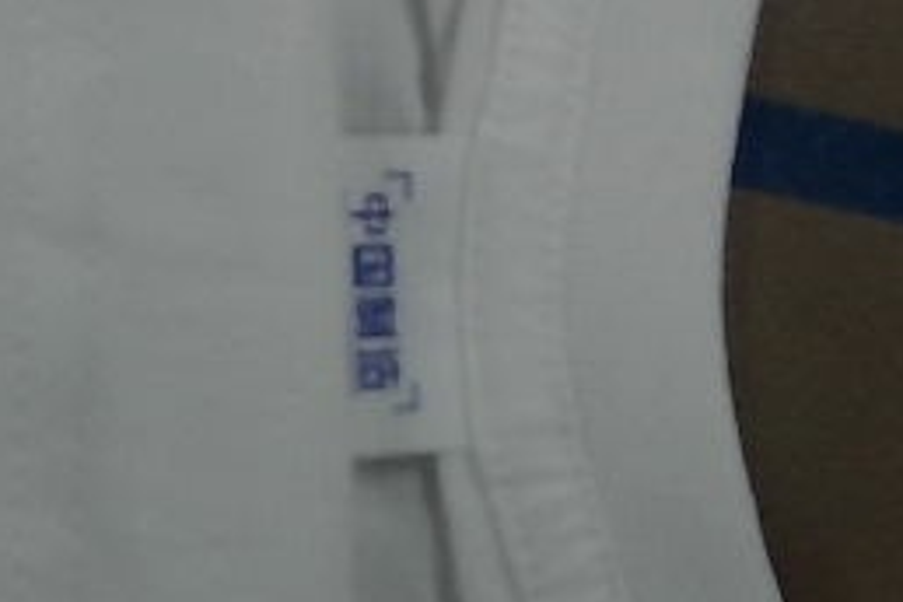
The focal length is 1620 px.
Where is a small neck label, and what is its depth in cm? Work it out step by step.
Pixel: (397, 183)
Endpoints: (401, 137), (405, 452)
Apparent size = √((405 − 401)² + (452 − 137)²) = 315 px
Actual size ≈ 2.9 cm
Distance = focal length × actual size / apparent size = 1620 × 2.9 / 315 = 14.9 cm
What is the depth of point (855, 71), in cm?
17.2
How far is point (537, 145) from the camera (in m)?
0.156
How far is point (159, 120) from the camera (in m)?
0.144
